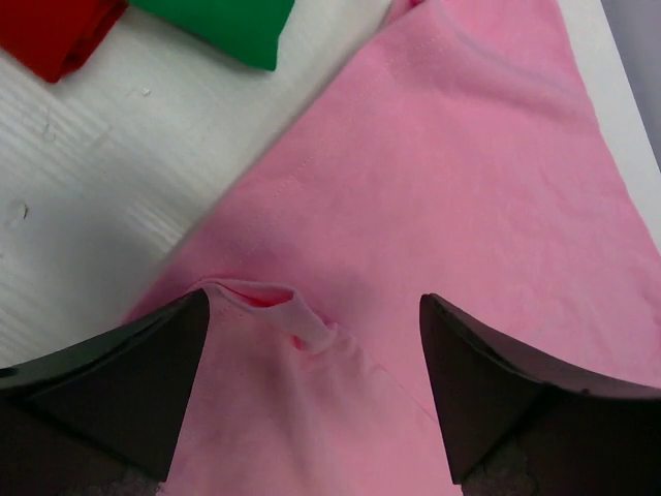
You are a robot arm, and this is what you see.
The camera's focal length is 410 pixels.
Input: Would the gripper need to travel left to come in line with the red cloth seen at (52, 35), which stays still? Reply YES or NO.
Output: YES
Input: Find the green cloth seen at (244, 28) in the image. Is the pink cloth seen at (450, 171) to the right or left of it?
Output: right
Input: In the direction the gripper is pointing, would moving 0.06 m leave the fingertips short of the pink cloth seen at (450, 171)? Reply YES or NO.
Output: YES
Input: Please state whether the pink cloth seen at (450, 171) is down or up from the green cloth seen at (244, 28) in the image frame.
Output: down
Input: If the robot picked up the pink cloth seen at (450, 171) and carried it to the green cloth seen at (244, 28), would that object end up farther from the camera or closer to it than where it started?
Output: closer
